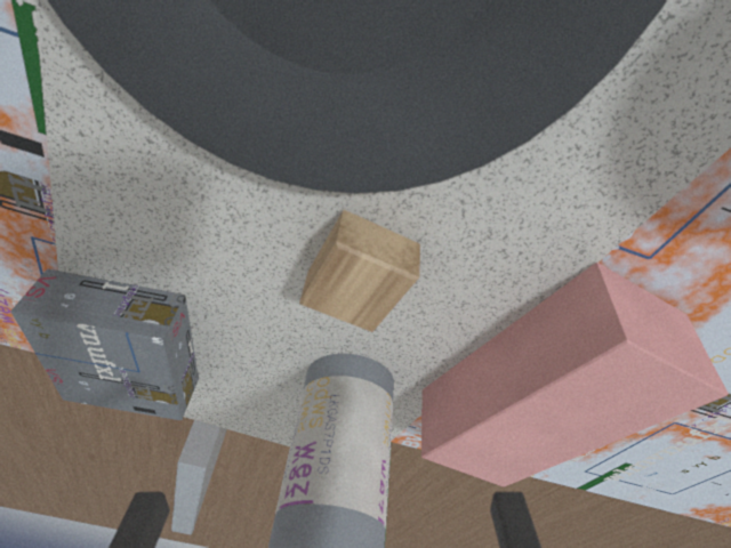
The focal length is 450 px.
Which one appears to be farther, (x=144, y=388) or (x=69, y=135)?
(x=144, y=388)

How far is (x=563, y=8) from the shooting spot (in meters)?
0.120

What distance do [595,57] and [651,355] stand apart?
0.352 ft

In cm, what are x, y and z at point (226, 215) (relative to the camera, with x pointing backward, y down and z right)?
(-19.5, -2.5, -6.0)

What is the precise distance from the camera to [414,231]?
19.1cm

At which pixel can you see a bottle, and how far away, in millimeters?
[338,458], 214 millimeters

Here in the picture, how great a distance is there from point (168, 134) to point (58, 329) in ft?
0.378

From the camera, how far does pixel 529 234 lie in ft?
0.611

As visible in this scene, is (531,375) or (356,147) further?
(531,375)

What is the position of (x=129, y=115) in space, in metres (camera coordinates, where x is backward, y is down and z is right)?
(-0.166, -0.058, -0.086)

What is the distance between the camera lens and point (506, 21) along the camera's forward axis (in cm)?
12.6

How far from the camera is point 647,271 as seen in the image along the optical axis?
196mm

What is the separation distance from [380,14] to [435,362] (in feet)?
0.588

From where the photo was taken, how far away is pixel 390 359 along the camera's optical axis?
0.257m

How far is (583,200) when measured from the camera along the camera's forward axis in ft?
0.566

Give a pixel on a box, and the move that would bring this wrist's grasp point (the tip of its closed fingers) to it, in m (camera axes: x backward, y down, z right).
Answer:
(567, 381), offset (-0.054, -0.021, 0.091)

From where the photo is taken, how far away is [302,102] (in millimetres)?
147

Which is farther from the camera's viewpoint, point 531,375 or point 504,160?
point 531,375

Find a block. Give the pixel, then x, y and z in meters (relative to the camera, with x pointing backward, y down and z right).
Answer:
(361, 272), at (-0.178, -0.001, -0.002)

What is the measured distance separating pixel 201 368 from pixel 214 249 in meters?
0.107
